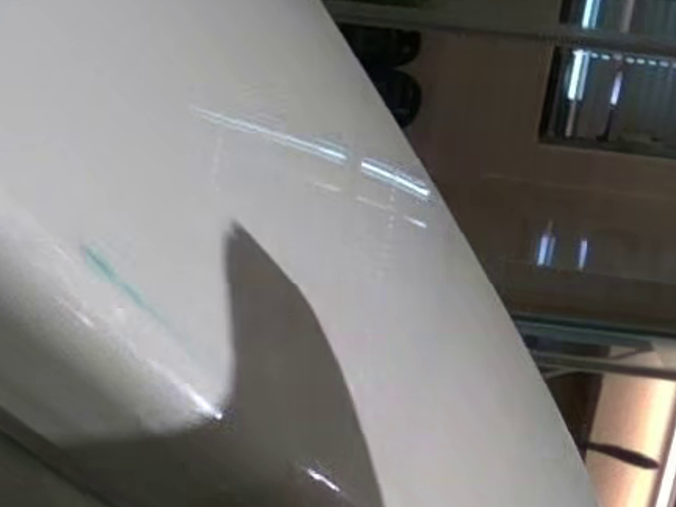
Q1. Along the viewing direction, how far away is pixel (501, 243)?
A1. about 1.74 metres

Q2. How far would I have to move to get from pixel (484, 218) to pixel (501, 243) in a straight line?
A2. about 0.05 metres

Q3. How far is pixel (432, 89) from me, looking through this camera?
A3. about 1.74 metres

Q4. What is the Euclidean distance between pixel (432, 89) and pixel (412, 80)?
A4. about 0.04 metres

